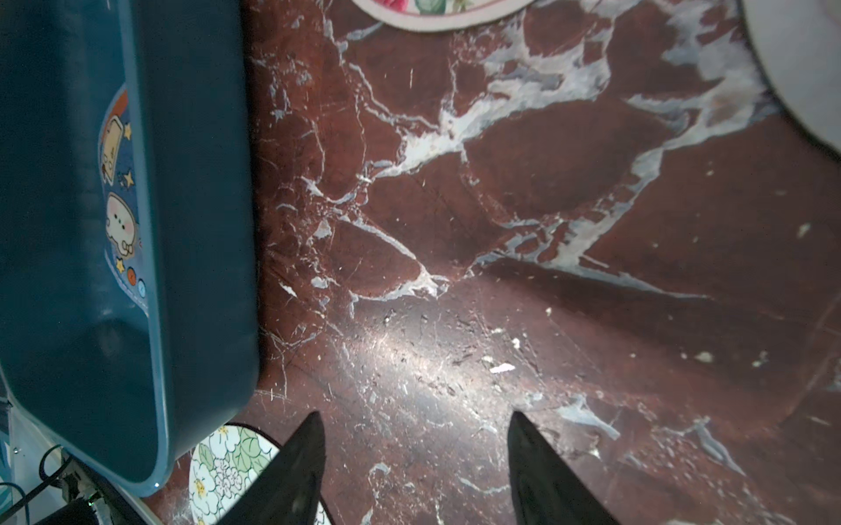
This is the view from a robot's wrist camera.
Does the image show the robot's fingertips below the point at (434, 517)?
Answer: No.
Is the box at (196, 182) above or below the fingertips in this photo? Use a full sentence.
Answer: The box at (196, 182) appears above the fingertips in the photo.
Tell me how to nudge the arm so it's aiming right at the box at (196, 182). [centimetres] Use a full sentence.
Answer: To aim the arm at the box at (196, 182), jog it 11.2 centimeters left and 5.3 centimeters up.
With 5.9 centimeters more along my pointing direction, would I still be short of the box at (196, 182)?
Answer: yes
